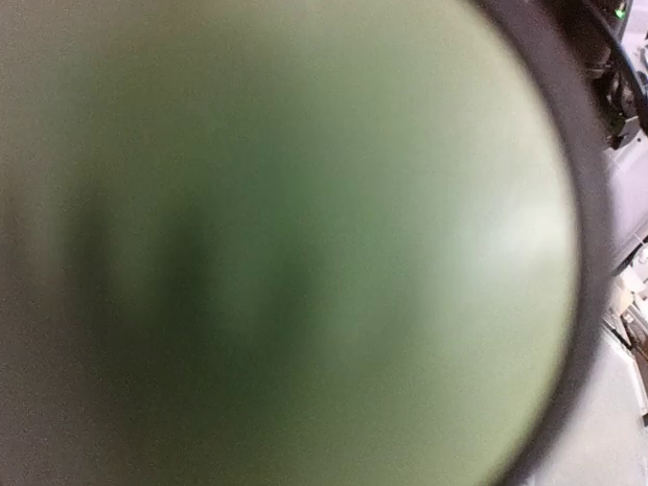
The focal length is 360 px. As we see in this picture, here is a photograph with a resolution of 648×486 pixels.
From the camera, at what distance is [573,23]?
0.415 feet

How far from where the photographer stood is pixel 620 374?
1.709ft

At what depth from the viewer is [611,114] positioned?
0.171 meters

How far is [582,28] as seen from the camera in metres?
0.125
